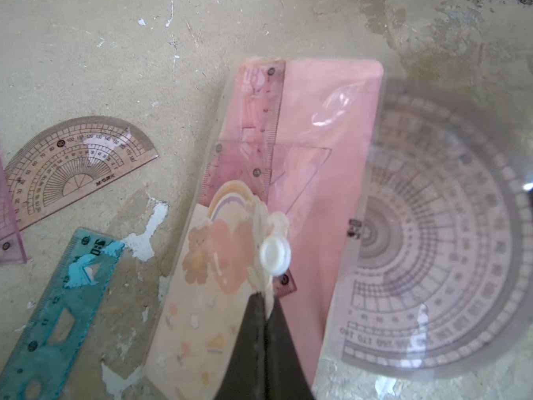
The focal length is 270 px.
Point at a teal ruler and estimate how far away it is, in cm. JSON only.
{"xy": [61, 310], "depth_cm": 14.0}
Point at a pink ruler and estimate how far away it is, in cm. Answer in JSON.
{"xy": [264, 120], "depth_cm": 13.8}
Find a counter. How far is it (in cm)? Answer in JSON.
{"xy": [95, 31], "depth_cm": 21.7}
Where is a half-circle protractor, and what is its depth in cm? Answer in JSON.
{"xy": [73, 166], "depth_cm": 17.1}
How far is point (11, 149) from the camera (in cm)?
17.3
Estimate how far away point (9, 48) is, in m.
0.206
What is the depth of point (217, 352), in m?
0.111
